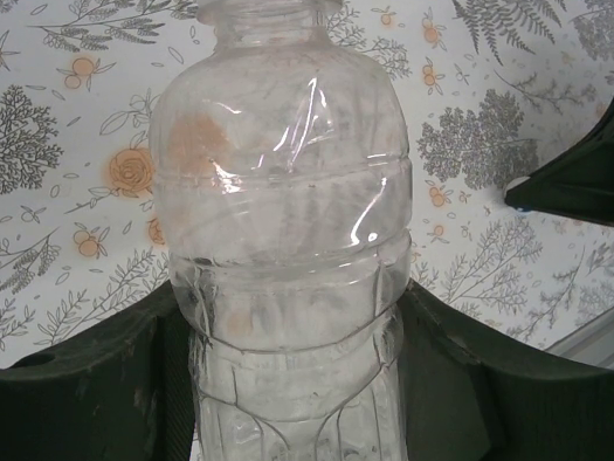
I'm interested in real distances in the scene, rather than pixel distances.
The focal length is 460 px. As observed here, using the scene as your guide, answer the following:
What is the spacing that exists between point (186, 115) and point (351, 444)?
0.263 ft

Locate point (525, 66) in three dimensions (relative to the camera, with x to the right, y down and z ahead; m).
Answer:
(0.196, -0.147, 0.409)

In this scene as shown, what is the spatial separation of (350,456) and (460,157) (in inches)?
12.51

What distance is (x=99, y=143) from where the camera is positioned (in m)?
0.267

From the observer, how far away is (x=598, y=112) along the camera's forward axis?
44.8cm

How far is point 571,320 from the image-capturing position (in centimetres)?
42.9

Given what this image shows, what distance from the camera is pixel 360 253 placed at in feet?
0.314

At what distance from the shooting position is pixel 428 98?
0.365 meters

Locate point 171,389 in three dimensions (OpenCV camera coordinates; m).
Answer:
(-0.030, 0.035, 0.101)

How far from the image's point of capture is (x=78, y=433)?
0.062 metres

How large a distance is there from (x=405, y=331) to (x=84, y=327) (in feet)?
0.718

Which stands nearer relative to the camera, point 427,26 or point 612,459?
point 612,459

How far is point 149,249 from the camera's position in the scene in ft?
0.914

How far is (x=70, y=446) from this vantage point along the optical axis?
2.41 inches

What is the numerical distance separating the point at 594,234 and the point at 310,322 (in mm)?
444

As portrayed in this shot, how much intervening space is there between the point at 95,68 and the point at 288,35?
0.217 m

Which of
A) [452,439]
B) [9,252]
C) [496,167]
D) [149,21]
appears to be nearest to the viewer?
[452,439]

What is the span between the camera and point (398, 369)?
11.4 cm

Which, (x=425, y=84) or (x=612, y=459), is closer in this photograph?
(x=612, y=459)

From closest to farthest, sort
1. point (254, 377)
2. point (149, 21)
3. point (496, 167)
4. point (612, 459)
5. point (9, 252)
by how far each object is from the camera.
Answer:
1. point (612, 459)
2. point (254, 377)
3. point (9, 252)
4. point (149, 21)
5. point (496, 167)

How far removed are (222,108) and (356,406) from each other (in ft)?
0.230

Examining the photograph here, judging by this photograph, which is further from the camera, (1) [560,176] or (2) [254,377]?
(1) [560,176]

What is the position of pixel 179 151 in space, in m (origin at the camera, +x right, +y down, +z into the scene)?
(-0.027, -0.017, 0.096)
